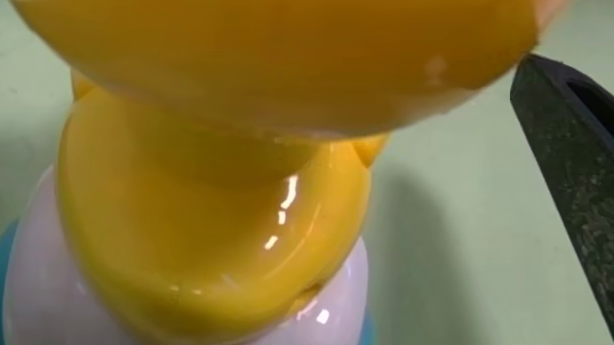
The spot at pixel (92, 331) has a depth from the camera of 9 cm.
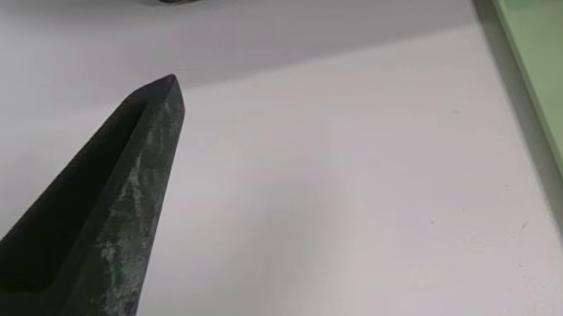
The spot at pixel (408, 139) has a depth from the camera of 29 cm.
